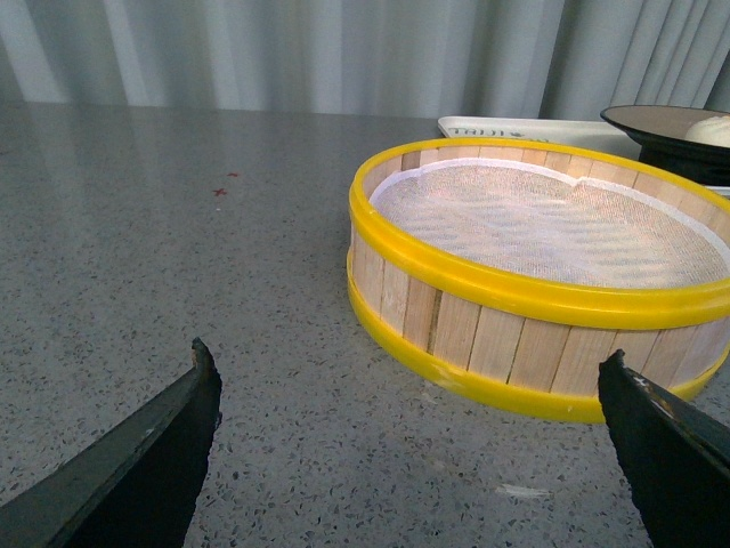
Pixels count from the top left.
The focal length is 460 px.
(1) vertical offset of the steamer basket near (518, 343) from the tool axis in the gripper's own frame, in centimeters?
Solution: 4.5 down
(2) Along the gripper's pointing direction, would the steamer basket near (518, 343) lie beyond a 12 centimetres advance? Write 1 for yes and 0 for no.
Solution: 0
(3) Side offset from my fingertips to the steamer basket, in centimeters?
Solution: 5.4 to the right
